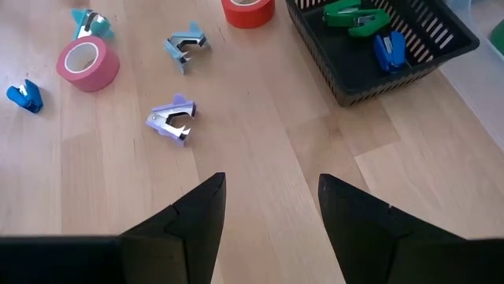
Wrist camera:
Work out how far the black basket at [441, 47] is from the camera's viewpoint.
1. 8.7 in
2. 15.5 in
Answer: 1
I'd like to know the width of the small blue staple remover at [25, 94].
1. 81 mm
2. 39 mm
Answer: 2
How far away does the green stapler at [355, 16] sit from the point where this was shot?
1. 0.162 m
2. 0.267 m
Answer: 2
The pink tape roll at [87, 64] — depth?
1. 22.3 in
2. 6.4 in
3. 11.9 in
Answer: 3
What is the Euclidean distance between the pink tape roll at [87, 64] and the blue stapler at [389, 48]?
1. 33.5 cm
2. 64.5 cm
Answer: 1
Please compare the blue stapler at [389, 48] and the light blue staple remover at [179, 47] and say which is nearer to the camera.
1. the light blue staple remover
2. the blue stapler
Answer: 2
